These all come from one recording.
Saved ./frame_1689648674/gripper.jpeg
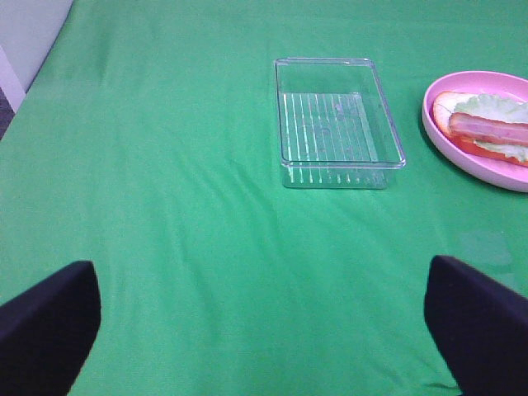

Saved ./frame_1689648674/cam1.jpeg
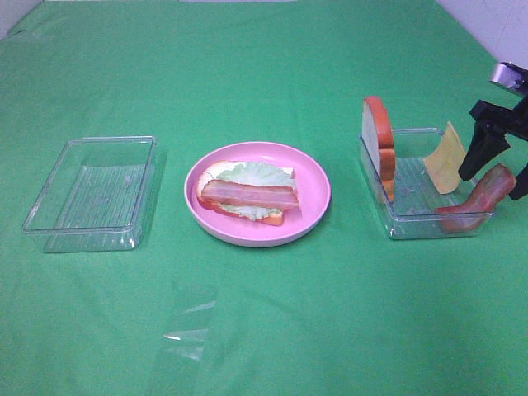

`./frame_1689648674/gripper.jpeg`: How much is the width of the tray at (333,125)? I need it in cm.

Around 14.4 centimeters.

